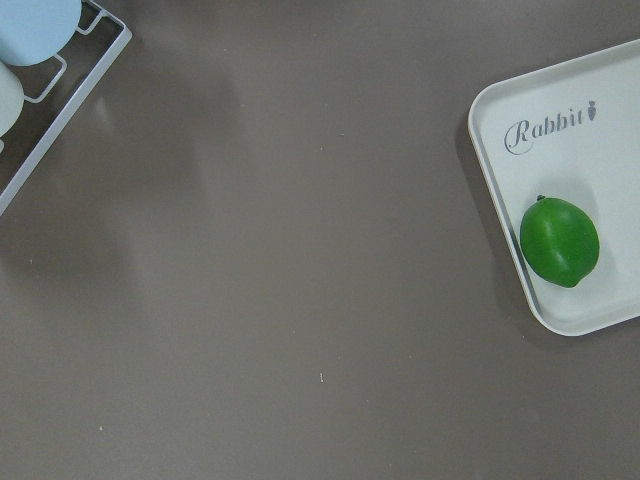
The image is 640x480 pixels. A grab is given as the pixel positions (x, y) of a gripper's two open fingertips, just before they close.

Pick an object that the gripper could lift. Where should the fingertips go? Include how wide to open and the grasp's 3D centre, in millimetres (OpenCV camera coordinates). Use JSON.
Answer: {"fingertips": [[539, 187], [558, 295]], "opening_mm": 90, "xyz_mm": [188, -1, 382]}

